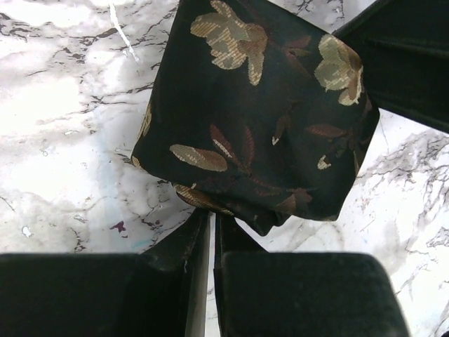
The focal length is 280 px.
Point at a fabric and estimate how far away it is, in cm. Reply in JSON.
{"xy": [261, 119], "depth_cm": 9.3}
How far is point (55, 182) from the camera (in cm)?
12.2
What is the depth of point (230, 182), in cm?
9.4
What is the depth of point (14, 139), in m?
0.11
